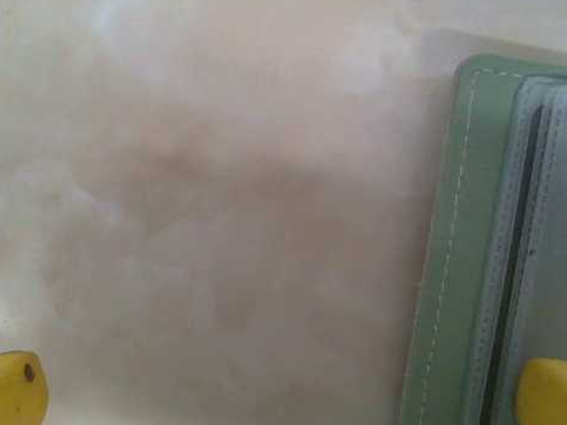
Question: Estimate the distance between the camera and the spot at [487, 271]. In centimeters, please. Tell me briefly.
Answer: I'd say 9.9 centimeters.

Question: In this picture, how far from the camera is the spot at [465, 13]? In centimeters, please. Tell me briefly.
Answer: Around 10.3 centimeters.

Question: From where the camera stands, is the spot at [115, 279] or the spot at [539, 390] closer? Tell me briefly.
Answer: The spot at [539, 390] is nearer.

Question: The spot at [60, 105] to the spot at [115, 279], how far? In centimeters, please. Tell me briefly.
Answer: The distance is about 4.2 centimeters.

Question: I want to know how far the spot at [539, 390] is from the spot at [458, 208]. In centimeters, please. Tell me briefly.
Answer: Estimated: 3.7 centimeters.

